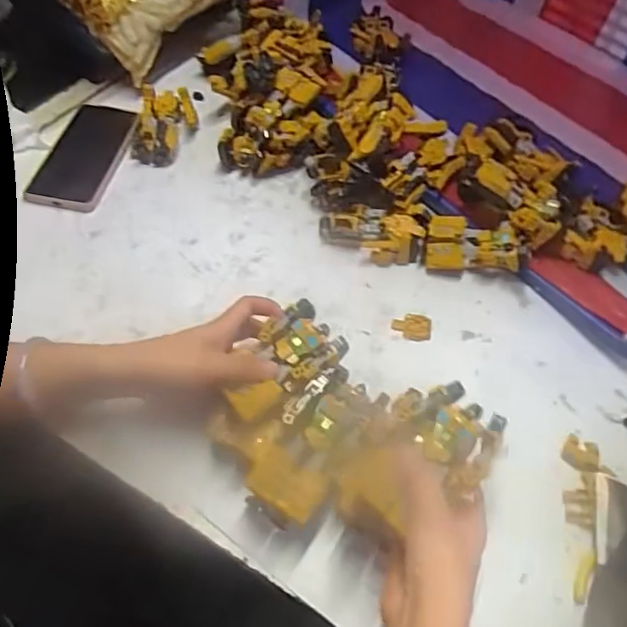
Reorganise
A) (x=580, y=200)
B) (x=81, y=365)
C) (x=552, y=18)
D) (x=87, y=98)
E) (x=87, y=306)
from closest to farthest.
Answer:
(x=81, y=365)
(x=87, y=306)
(x=580, y=200)
(x=87, y=98)
(x=552, y=18)

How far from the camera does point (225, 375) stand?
1.402ft

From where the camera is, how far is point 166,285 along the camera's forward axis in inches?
21.85

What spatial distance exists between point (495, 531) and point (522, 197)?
1.058 ft

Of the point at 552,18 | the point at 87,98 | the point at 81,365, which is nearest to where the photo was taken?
the point at 81,365

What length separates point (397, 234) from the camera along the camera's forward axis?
23.48 inches

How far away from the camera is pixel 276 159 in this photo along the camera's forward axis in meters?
0.638

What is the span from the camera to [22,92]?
66.9 cm

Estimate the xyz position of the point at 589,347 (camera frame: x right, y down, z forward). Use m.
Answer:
(0.271, 0.033, 0.562)

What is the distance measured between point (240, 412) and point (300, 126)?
350mm

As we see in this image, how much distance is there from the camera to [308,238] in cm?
62.0

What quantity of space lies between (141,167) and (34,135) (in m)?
0.116

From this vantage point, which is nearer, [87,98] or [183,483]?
[183,483]

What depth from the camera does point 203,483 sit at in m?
0.453

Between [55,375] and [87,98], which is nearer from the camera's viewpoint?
[55,375]

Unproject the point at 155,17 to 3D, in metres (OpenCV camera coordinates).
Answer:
(-0.176, -0.329, 0.637)

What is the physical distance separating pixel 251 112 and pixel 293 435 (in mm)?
354

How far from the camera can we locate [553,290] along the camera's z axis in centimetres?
57.4

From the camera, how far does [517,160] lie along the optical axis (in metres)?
0.616

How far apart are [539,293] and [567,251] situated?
0.052 metres

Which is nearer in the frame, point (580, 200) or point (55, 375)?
point (55, 375)

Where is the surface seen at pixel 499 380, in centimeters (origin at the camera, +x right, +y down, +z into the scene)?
(17.3, 6.2, 53.1)

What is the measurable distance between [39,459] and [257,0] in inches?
22.48
